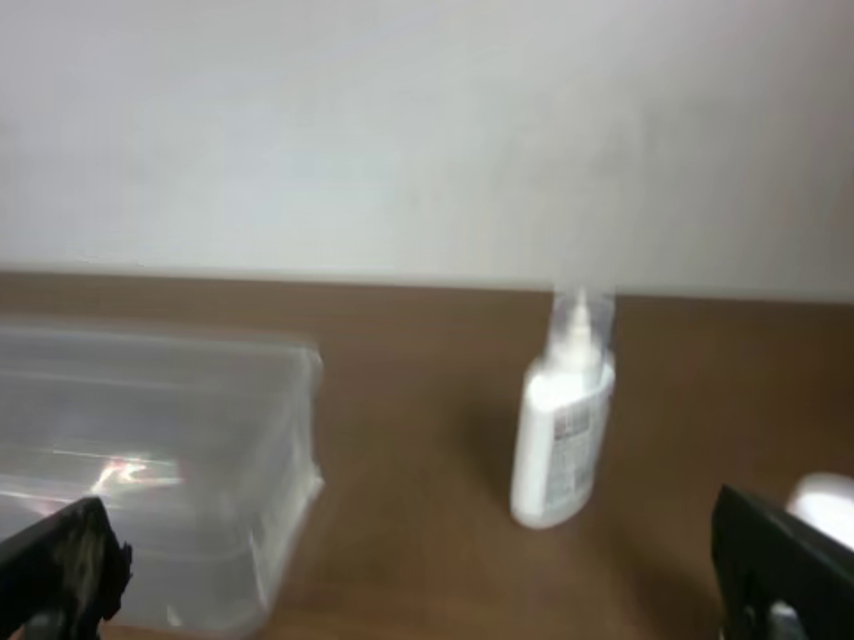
For alignment with the white cap @ [835, 504], would you move the gripper left or right?

right

Compute the lateral displacement of the white bottle @ [570, 376] from the center of the fingertips. [millimeters] Roughly is fine.

92 mm to the right

Determine if the end effector, advanced 60 mm along its pointing direction, would still be short of the white cap @ [835, 504]. Answer yes or no.

yes

